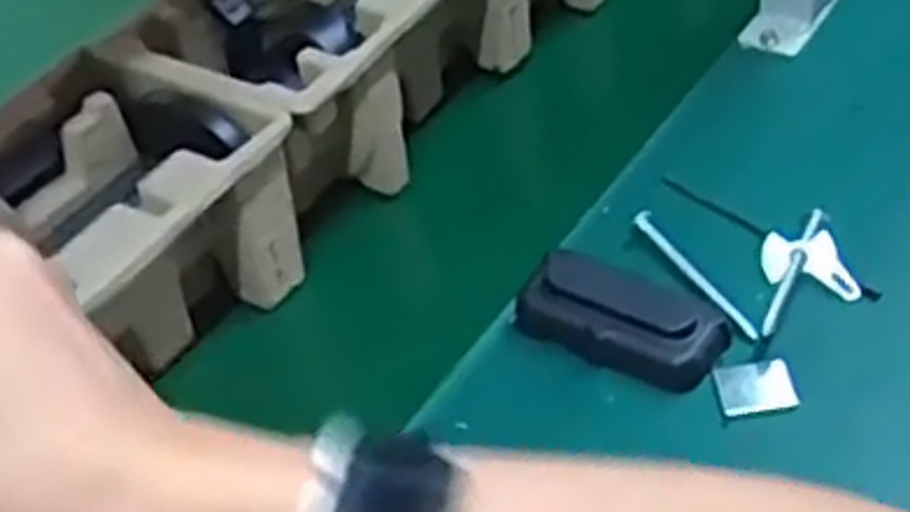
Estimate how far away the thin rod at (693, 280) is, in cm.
69.8
